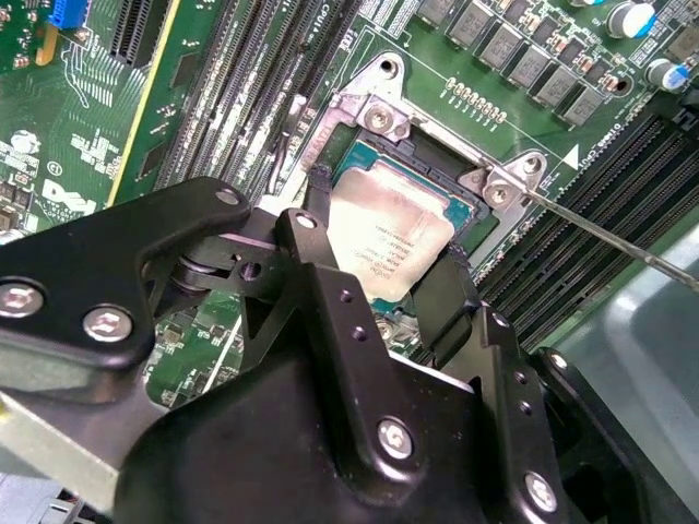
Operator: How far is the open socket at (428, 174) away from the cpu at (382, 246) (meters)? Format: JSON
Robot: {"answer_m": 0.028}
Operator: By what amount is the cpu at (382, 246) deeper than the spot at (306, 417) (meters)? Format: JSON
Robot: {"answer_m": 0.083}
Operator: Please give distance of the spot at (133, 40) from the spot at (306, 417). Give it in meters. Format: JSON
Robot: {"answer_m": 0.113}
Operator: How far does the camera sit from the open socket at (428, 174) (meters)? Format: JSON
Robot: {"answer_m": 0.141}
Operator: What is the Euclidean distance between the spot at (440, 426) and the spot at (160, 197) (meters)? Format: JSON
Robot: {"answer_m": 0.073}
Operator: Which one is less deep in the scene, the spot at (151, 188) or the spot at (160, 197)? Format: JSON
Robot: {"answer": "spot at (160, 197)"}
